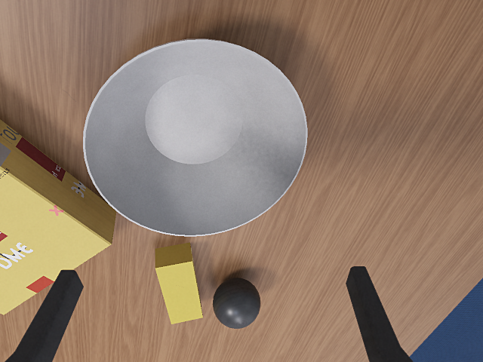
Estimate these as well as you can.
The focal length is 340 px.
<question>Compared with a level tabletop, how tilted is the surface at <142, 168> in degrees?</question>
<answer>47</answer>
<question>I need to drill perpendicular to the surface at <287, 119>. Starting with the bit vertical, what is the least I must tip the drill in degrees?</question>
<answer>61</answer>
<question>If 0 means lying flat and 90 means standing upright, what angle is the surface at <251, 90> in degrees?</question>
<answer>46</answer>
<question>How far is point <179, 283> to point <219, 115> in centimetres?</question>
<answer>14.1</answer>
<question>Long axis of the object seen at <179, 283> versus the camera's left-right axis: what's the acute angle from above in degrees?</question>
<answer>88</answer>
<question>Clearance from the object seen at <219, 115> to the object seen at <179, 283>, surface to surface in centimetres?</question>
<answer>5.3</answer>
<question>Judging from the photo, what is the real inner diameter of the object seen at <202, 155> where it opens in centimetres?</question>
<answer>11.6</answer>
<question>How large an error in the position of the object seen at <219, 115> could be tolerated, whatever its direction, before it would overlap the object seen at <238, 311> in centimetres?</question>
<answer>9.2</answer>
